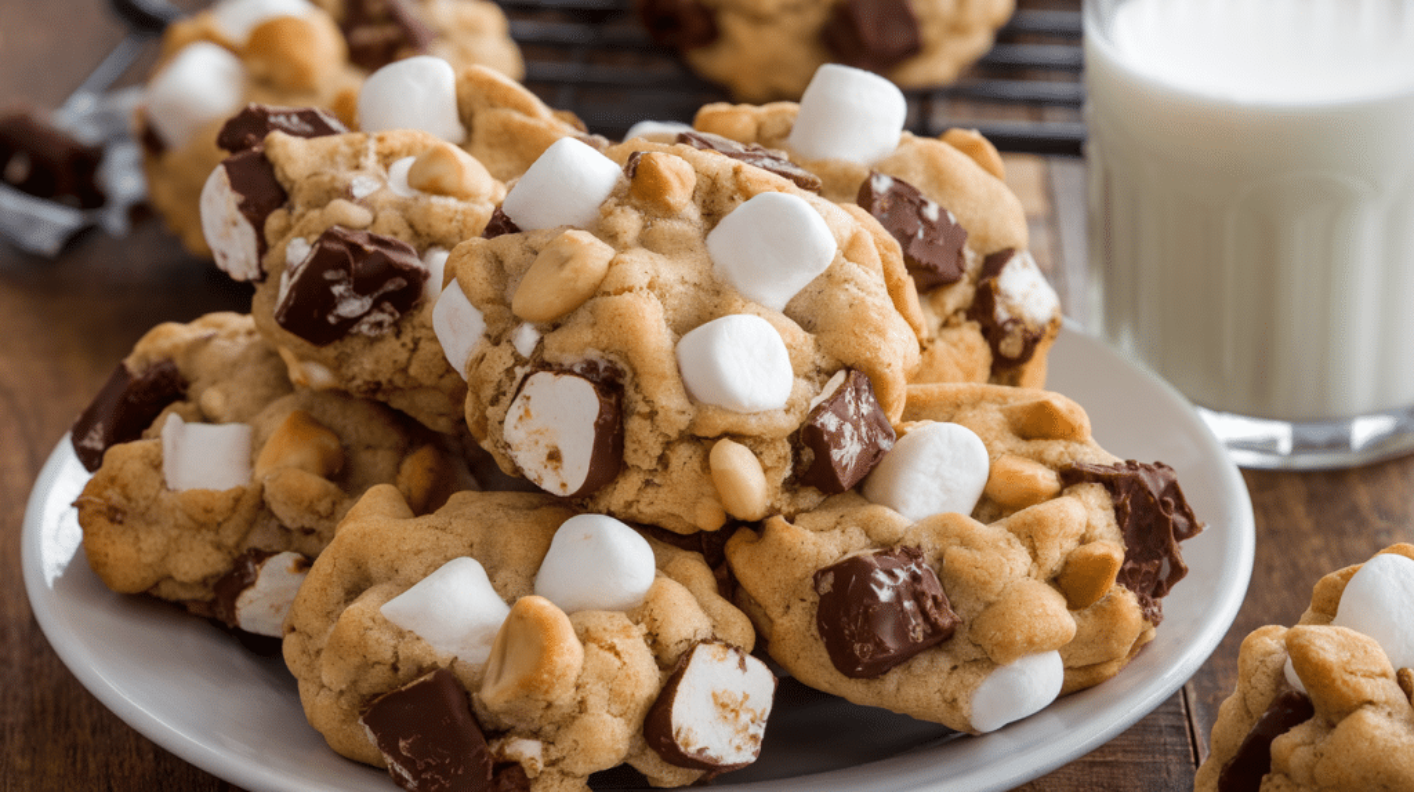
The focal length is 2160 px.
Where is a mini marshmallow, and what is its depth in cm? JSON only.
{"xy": [931, 472], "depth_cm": 32.6}
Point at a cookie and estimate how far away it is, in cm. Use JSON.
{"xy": [522, 649], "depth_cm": 30.2}
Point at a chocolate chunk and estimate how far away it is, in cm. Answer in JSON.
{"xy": [1144, 526], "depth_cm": 32.9}
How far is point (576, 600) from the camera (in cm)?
31.5
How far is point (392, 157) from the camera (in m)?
0.362
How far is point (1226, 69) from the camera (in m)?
0.431
